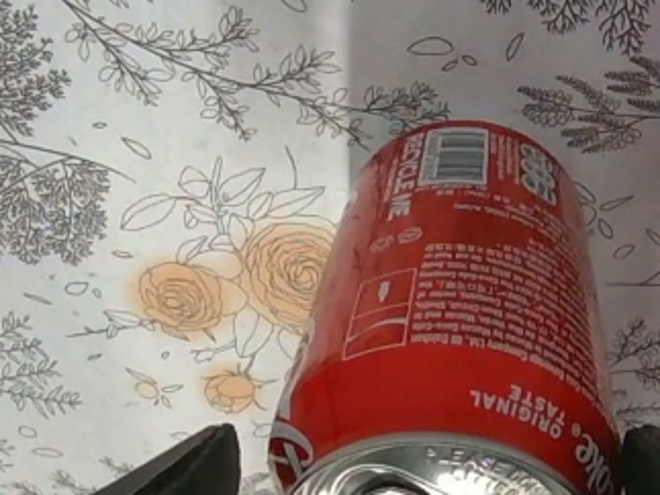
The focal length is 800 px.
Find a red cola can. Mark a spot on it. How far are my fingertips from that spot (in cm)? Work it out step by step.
Where the fingertips would meet: at (428, 410), depth ≈ 14.9 cm
Red cola can: at (446, 448), depth ≈ 12.3 cm
Forward = object depth - fingertip depth = 12.3 - 14.9 = -2.6 cm
Right of the fingertips ≈ 0.3 cm
Down from the fingertips ≈ 0.3 cm
Distance = √(forward² + right² + down²) = √((-2.6)² + 0.3² + 0.3²) = 2.6 cm
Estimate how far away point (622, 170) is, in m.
0.22
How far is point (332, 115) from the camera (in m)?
0.21
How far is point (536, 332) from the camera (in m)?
0.14
